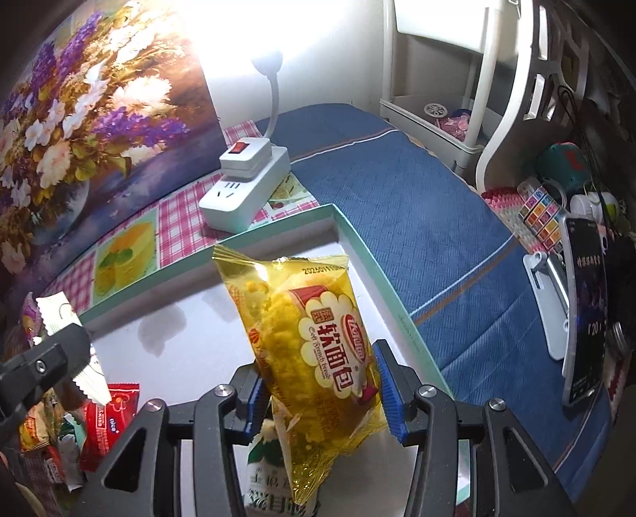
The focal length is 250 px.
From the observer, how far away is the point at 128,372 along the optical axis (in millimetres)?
153

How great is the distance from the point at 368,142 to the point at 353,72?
21.4 cm

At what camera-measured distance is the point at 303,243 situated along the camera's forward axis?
0.20m

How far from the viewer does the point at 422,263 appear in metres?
0.19

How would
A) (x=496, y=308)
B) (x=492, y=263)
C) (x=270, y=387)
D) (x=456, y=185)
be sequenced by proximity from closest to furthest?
1. (x=270, y=387)
2. (x=496, y=308)
3. (x=492, y=263)
4. (x=456, y=185)

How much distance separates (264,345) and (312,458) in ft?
0.18

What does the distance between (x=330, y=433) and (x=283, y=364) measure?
36mm

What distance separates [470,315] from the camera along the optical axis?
0.17m

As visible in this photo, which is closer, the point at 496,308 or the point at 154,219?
the point at 496,308

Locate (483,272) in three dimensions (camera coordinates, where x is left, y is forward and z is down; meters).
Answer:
(-0.145, 0.185, -0.007)

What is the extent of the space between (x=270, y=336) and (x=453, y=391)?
13.7 centimetres

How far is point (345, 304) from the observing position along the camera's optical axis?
101 millimetres

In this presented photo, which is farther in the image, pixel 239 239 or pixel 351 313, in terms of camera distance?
pixel 239 239

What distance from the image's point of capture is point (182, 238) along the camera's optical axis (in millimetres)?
224

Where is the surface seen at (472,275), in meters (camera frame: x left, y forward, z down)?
(-0.131, 0.185, -0.003)

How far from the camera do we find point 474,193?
236 millimetres

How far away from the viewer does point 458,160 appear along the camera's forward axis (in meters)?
0.31

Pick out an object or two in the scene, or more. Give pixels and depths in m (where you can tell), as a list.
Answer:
- stand [548,318]
- yellow soft-bread bag [314,350]: 0.085 m
- green-white packet [262,469]: 0.101 m
